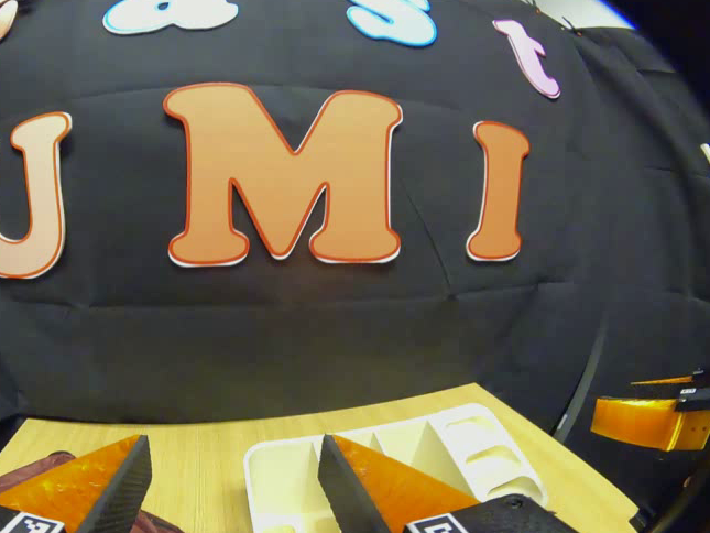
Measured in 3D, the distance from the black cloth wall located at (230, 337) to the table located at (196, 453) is 26.1 centimetres.
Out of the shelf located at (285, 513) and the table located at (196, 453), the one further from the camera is the table.
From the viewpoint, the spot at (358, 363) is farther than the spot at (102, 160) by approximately 26.8 centimetres.
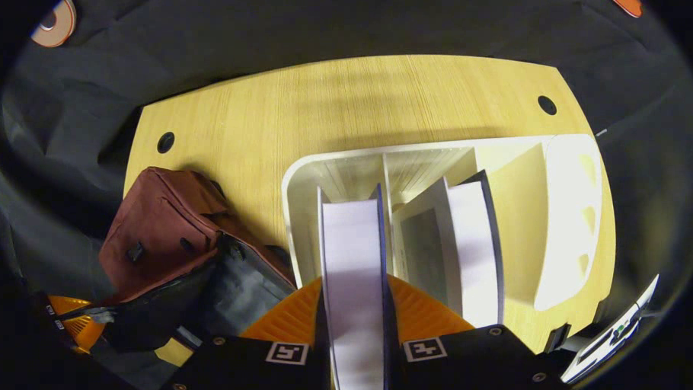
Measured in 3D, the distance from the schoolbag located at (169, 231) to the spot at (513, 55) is 75.3 centimetres.
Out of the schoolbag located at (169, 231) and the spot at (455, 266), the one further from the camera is the schoolbag located at (169, 231).
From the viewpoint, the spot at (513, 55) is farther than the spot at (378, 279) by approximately 23.7 centimetres.
